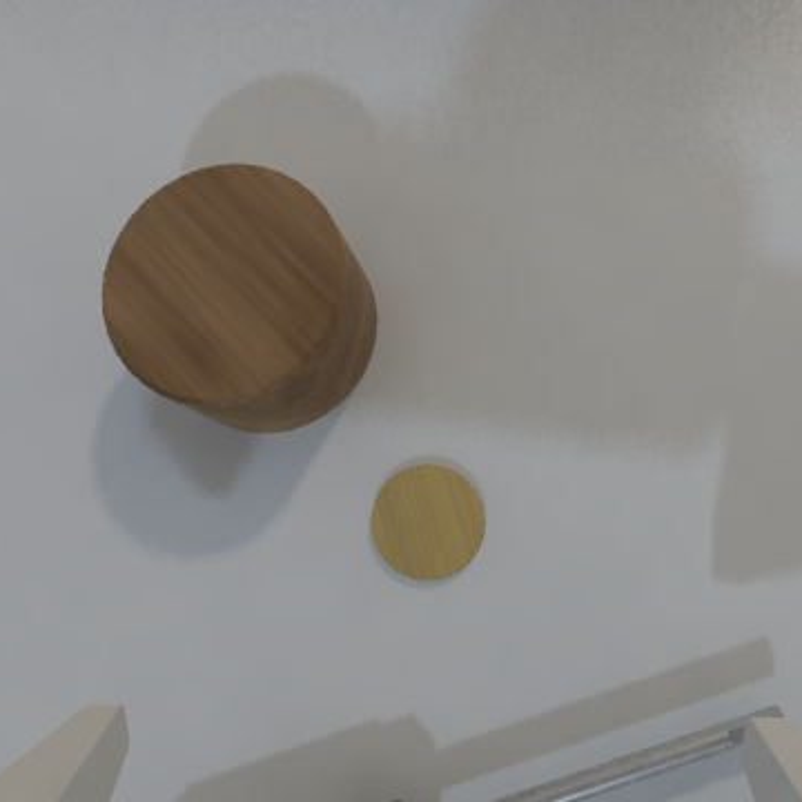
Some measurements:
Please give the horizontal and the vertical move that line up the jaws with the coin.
left: 0.1 centimetres, then up: 1.2 centimetres

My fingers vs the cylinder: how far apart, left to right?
left: 3.6 centimetres

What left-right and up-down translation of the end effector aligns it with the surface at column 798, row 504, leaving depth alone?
right: 7.0 centimetres, then up: 1.9 centimetres

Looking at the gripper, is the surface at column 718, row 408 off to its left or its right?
right

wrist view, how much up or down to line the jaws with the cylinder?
up: 5.8 centimetres

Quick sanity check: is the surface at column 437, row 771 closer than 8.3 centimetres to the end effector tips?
yes

